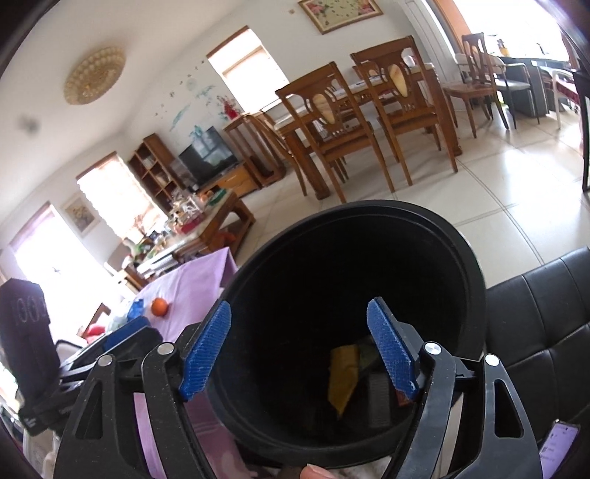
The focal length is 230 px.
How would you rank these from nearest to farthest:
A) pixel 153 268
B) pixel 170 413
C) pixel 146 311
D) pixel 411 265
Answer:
pixel 170 413 < pixel 411 265 < pixel 146 311 < pixel 153 268

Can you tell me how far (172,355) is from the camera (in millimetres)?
68

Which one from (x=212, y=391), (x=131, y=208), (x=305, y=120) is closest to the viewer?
(x=212, y=391)

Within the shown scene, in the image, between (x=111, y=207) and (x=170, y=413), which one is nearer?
(x=170, y=413)

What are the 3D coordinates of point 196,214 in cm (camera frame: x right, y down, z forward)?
(-94.4, -31.1, 202.9)

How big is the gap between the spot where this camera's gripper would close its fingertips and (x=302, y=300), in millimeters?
203

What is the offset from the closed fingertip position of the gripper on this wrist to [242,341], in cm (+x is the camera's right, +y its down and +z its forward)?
(-6.8, 8.2, 13.4)

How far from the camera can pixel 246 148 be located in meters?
3.16

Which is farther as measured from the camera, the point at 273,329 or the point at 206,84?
the point at 206,84

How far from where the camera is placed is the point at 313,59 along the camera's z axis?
2449 mm

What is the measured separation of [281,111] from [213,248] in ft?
8.09

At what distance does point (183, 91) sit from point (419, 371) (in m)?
4.36

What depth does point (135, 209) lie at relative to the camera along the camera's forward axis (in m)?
3.52

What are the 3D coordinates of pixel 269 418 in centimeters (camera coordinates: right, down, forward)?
(-2.7, 17.7, 18.6)

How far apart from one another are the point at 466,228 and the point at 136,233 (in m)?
4.56

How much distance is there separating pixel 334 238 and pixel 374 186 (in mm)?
1670

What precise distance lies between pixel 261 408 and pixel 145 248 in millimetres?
3617

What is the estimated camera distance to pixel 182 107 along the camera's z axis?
3081mm

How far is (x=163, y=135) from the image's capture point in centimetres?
343.2

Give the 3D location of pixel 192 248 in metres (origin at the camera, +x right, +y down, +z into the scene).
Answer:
(-0.905, 0.015, 1.871)

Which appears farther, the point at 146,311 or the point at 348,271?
the point at 146,311

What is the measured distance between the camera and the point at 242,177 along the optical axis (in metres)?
3.28

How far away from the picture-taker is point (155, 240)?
2371 millimetres

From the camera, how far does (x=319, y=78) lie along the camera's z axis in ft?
3.64

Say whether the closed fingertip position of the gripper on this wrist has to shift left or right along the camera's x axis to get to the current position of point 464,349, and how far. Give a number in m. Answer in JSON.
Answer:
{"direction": "right", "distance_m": 0.106}

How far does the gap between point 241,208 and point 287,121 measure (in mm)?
1078

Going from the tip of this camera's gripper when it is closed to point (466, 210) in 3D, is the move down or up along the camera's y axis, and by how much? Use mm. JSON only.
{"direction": "up", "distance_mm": 255}
